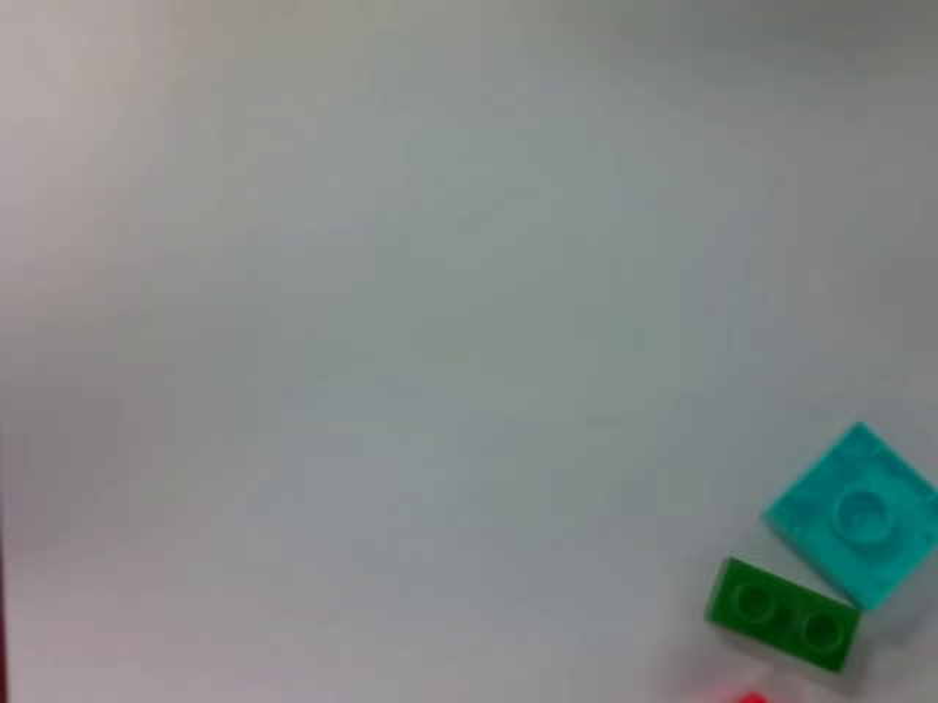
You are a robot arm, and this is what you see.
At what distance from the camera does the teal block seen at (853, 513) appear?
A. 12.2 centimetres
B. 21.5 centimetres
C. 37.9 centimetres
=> B
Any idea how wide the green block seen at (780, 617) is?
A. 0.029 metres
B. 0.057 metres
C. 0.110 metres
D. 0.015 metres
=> D
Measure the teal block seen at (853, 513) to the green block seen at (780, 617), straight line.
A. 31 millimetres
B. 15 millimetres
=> A
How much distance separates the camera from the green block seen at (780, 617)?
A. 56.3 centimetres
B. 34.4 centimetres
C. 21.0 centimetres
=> C
